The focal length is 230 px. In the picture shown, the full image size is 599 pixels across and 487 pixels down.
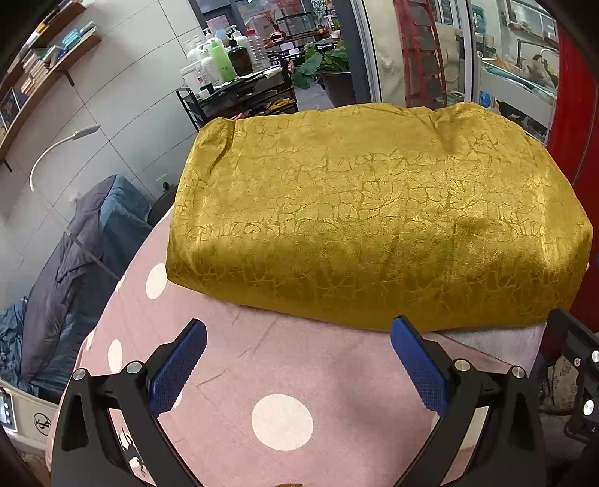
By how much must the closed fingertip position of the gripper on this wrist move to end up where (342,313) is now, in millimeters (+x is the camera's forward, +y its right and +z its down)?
(52, 38, 15)

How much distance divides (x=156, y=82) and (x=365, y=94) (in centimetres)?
148.3

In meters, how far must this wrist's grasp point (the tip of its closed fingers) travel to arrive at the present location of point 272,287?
0.07

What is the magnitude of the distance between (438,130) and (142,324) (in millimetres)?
486

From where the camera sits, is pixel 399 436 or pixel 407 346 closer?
pixel 407 346

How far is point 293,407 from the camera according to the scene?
0.20 metres

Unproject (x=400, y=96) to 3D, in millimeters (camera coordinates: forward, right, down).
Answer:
(1515, 904, -1368)

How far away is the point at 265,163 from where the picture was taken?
213 millimetres

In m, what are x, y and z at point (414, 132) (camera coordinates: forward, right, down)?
(0.159, 0.101, -0.103)

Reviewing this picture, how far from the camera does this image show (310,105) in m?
2.38

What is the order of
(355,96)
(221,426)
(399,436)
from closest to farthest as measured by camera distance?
(399,436)
(221,426)
(355,96)

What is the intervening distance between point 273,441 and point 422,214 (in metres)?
0.25

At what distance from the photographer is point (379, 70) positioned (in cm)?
125.1

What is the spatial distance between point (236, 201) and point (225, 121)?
4.73 inches

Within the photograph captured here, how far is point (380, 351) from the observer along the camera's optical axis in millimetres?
193

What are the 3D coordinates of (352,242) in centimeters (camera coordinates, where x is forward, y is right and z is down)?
(16.0, 3.9, -0.7)

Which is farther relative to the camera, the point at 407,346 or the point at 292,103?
the point at 292,103

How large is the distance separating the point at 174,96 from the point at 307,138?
117.5 centimetres

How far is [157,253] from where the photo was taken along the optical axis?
385mm

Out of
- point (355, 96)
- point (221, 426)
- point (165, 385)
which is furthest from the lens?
point (355, 96)

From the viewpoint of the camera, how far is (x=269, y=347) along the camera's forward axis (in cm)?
23.5

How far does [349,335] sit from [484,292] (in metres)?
0.13

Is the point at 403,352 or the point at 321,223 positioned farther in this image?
the point at 321,223

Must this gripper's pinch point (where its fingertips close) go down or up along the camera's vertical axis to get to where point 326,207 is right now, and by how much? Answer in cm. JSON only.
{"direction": "up", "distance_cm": 6.9}

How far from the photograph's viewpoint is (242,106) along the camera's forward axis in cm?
64.7

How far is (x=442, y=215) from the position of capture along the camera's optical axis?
13.4cm

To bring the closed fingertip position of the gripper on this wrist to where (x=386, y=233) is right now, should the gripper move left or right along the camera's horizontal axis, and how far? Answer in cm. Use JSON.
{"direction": "right", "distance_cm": 6.2}
